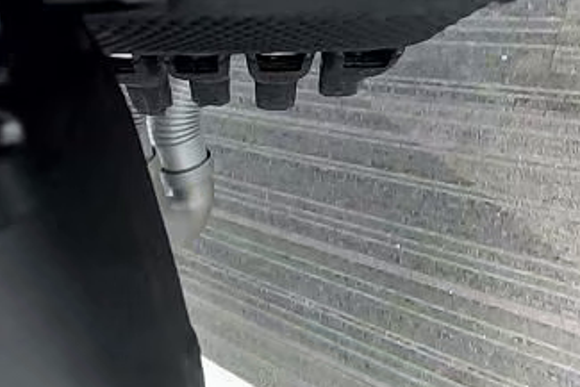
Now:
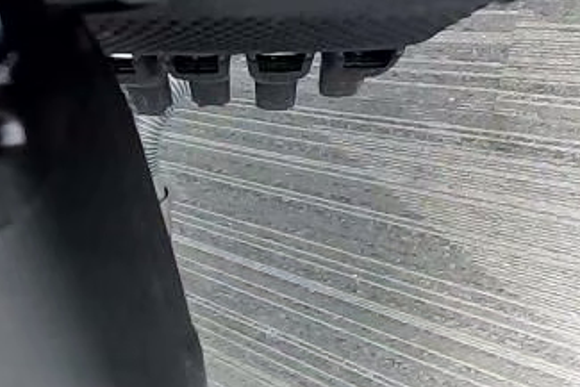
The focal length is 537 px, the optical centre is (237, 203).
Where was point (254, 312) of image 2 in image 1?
[291, 285]
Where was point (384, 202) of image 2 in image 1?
[430, 168]
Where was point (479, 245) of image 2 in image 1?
[533, 211]
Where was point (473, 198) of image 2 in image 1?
[528, 162]
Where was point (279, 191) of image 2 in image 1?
[317, 160]
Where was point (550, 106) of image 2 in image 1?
out of view
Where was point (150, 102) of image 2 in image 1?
on the gripper
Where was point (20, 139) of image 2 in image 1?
on the gripper
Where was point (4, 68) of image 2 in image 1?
on the gripper
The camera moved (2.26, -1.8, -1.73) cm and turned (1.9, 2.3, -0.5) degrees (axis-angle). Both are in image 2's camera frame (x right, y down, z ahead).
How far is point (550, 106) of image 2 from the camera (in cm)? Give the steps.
Match in image 1: out of view, so can't triangulate
Depth ≈ 59.6 cm
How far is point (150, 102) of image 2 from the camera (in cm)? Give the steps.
Match in image 1: it moves with the camera, so can't triangulate
Depth ≈ 12.6 cm
